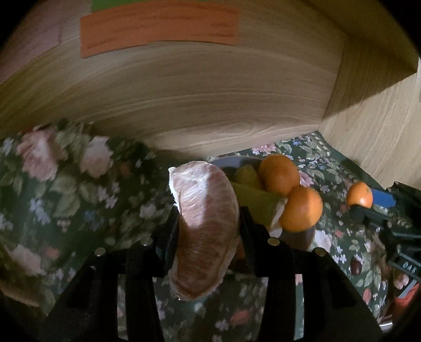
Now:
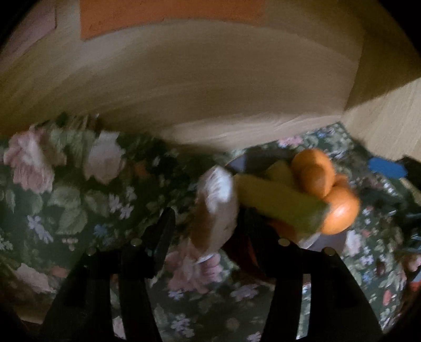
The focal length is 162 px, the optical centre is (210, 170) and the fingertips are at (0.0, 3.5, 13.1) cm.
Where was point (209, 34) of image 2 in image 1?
[190, 55]
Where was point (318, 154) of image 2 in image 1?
[282, 158]
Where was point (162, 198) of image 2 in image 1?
[142, 194]
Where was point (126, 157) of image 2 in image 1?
[113, 158]
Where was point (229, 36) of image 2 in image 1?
[207, 55]
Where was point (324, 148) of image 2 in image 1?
[298, 155]
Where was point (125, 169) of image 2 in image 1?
[112, 167]
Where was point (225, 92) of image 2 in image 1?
[204, 105]
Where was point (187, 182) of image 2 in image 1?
[164, 184]
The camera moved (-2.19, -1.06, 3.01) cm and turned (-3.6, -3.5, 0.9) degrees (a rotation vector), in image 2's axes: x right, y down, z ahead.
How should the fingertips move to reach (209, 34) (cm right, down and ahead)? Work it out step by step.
Match in image 1: (190, 55)
Lens distortion: too large to triangulate
Depth by eye ≈ 14.4 cm
Right of the camera ≈ -0.1 cm
Down from the camera ≈ -16.2 cm
From the fingertips = (right, down, depth) - fingertips = (-0.1, -16.2, 14.4) - (0.0, 3.5, 13.1) = (-0.1, -19.7, 1.3) cm
Is that point where the fingertips would close? no
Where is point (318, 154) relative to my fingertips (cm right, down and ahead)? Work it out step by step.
Match in image 1: (282, 158)
Lens distortion: too large to triangulate
Depth by eye ≈ 15.5 cm
Right of the camera ≈ 12.3 cm
Down from the camera ≈ -1.8 cm
From the fingertips = (right, down, depth) - fingertips = (12.3, -1.8, 15.5) - (0.0, 3.5, 13.1) = (12.3, -5.3, 2.4) cm
Is that point where the fingertips would close? no
